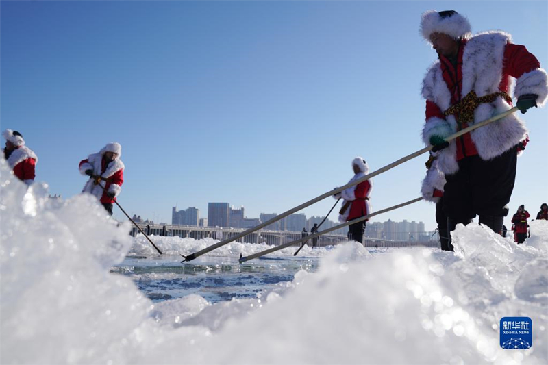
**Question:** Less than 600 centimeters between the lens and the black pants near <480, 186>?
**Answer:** Yes

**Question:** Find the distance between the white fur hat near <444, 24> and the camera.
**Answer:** 357 centimeters

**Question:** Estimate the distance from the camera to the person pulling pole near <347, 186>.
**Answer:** 326 centimeters

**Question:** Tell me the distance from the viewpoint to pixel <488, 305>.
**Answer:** 185 centimeters

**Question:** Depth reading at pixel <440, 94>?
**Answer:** 364 centimeters

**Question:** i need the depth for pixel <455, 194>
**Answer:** 353 centimeters

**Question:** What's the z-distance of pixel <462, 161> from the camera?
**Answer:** 347 centimeters

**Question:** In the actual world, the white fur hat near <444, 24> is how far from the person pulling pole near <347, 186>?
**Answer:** 139 centimeters

